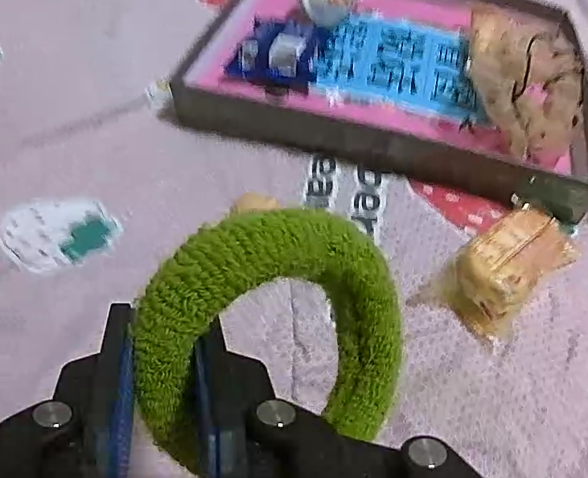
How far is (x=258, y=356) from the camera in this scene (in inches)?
9.15

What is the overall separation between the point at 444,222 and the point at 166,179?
0.580ft

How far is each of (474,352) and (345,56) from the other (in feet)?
0.836

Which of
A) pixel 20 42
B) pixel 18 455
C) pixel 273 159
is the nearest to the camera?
pixel 18 455

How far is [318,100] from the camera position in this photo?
13.83 inches

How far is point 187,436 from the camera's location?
102 mm

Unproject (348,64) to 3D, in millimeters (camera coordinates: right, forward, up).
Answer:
(48, 375, 135)

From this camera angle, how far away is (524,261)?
0.776 feet

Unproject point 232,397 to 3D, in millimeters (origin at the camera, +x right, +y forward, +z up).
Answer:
(-10, 85, -28)

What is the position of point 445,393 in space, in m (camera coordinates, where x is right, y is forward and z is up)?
(0.074, 0.219, -0.072)

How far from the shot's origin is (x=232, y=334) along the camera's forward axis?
24.2 cm

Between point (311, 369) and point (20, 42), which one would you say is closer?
point (311, 369)

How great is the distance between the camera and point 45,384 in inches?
8.52

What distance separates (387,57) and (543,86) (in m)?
0.134

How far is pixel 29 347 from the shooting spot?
22.8 cm

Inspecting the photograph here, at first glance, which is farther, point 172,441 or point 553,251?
point 553,251

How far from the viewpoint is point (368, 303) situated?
0.376 feet

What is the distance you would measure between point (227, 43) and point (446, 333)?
0.956 feet

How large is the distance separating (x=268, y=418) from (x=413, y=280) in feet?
0.644

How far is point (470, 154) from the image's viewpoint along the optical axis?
0.286m

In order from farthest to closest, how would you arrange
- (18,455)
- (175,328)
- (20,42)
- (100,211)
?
(20,42)
(100,211)
(175,328)
(18,455)

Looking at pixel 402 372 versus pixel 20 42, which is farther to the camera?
pixel 20 42
